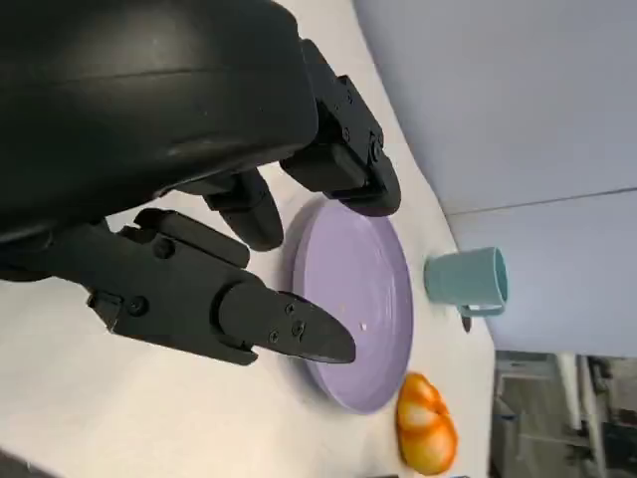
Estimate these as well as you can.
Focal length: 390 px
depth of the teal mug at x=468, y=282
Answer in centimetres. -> 51.0 cm.
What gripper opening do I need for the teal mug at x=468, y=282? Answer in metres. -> About 0.111 m across.
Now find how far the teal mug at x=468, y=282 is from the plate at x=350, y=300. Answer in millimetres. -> ~210 mm
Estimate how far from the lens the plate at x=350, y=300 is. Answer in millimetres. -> 378 mm from the camera.
